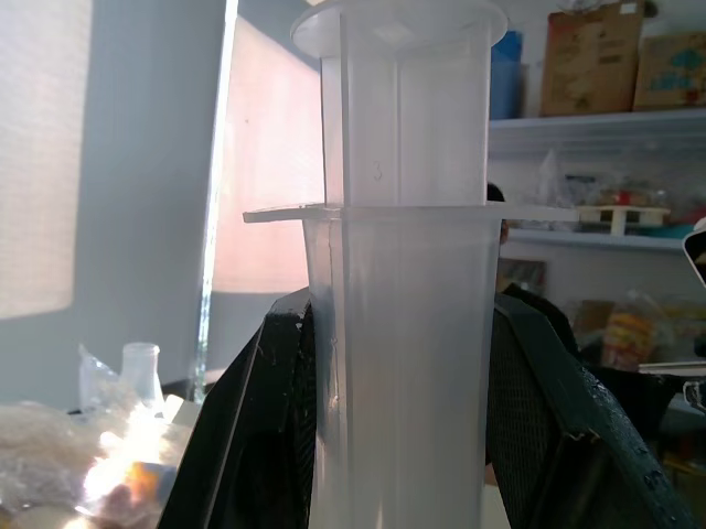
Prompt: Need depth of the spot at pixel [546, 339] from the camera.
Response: 7.3cm.

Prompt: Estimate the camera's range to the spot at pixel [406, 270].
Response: 7.7cm.

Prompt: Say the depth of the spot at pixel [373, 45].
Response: 7.8cm.

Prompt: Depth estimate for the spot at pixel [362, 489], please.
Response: 8.8cm.

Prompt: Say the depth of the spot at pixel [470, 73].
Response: 8.0cm.

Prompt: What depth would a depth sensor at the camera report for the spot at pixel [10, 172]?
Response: 74.0cm.

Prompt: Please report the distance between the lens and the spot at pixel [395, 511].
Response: 8.9cm.

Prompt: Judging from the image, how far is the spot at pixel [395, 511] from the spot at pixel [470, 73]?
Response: 8.8cm.

